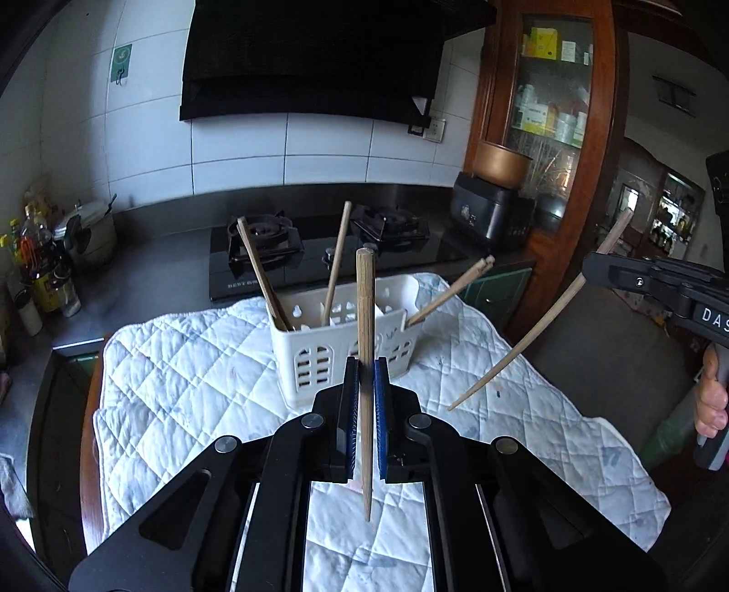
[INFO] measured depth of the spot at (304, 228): 88.8 cm
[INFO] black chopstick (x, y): not in this picture
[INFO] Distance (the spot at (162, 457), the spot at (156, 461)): 1.1 cm
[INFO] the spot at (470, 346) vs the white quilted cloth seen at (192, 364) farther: the spot at (470, 346)
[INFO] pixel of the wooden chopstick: (366, 319)
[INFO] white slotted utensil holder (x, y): (346, 339)
